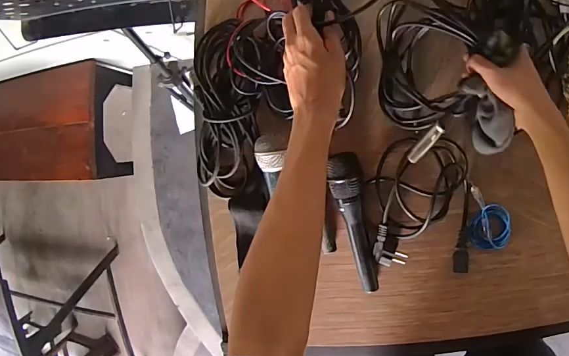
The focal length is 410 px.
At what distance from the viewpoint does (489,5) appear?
455mm

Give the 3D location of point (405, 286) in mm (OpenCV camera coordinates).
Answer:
(165, 157, 544)

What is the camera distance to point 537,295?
1.632 ft

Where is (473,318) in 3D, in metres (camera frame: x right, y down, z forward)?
(0.265, 0.215, 0.525)

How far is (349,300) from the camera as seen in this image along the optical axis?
56.3 cm

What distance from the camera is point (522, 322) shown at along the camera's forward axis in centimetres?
51.2

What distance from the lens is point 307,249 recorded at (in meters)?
0.37

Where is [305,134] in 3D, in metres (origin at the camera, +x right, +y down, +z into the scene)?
(0.022, -0.045, 0.413)

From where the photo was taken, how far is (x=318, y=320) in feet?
1.91

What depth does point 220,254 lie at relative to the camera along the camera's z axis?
23.51 inches

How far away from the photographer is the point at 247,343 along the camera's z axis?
12.07 inches

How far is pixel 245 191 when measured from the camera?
0.57m
